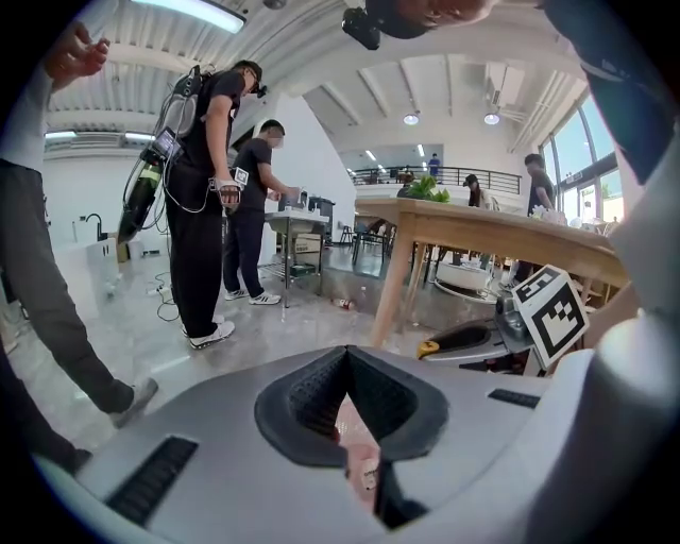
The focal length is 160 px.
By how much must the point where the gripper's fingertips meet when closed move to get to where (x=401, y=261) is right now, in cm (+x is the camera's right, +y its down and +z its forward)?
(15.0, -7.2, 31.2)

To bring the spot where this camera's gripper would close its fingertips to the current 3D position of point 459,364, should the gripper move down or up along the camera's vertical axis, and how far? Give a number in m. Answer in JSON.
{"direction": "down", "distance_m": 0.052}

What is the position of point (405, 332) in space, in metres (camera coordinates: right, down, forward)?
(0.462, 0.470, 1.100)

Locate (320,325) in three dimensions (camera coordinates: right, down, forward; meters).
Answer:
(-0.160, 0.408, 1.104)

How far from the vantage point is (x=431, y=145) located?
512.8 cm

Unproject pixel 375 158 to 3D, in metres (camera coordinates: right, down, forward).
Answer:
(1.510, -5.069, 6.487)

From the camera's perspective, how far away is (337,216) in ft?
14.589

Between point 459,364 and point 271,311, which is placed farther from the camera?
point 271,311

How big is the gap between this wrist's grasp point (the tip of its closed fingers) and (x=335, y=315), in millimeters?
1215

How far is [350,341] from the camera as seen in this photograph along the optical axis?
0.958m

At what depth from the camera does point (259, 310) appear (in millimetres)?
1185

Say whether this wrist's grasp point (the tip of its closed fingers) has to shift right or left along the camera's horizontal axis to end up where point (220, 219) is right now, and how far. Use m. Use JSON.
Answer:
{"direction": "left", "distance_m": 0.598}

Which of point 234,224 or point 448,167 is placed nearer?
point 234,224

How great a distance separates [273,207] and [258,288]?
115.4 cm

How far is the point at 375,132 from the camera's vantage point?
5781 mm

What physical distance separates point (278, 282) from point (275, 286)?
164mm

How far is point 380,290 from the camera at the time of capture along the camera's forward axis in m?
1.301

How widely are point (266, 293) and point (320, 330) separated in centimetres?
64.0

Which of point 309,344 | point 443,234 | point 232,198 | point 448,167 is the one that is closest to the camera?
point 443,234

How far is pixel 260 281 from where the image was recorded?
1.877m

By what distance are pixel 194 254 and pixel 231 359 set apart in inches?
21.35

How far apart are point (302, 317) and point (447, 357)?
3.813ft

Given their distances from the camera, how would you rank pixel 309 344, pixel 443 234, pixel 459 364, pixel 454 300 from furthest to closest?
pixel 454 300
pixel 309 344
pixel 443 234
pixel 459 364

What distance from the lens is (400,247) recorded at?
1.374ft

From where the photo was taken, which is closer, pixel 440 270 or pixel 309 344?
pixel 309 344

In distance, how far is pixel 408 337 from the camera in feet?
3.407

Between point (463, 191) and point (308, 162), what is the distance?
556.2 cm
